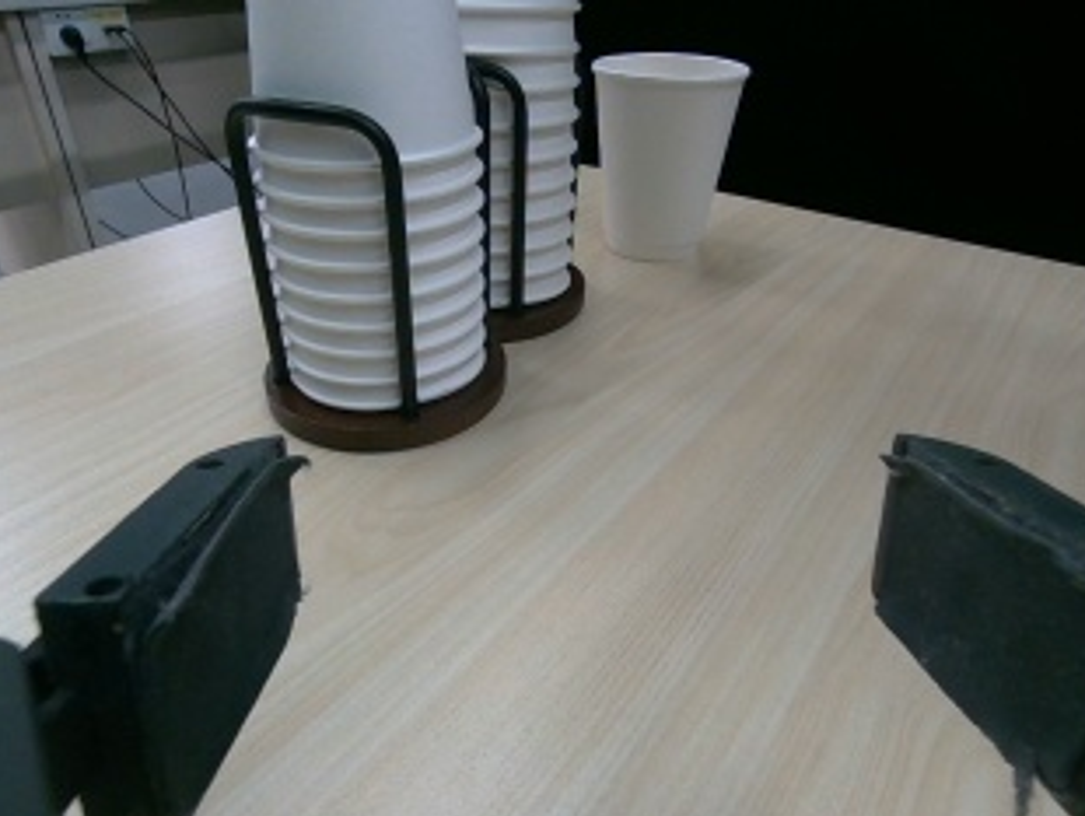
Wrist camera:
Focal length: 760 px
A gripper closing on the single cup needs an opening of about 70 millimeters.
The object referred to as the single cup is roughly 121 millimeters long.
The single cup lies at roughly 417 millimeters from the camera.
